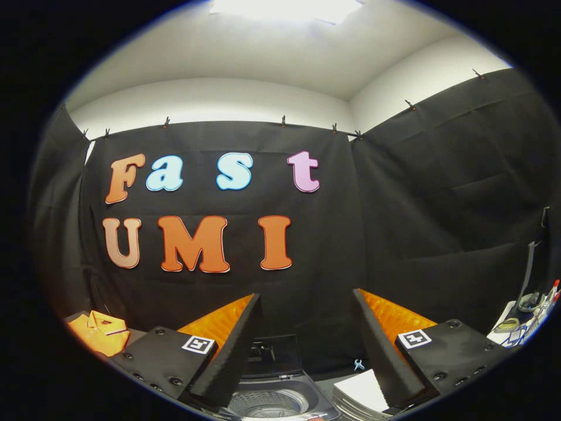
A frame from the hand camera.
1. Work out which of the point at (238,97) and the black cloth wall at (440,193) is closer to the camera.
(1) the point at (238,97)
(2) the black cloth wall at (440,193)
2
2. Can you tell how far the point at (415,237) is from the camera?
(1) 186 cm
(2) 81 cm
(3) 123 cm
2
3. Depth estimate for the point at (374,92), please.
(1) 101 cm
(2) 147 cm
2
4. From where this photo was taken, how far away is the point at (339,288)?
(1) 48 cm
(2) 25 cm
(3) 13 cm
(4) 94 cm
4
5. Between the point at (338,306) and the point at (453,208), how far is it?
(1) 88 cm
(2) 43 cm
1
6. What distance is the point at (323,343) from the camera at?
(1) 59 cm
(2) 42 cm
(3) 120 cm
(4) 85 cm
4
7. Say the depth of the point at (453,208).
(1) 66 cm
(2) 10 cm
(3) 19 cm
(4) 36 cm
1
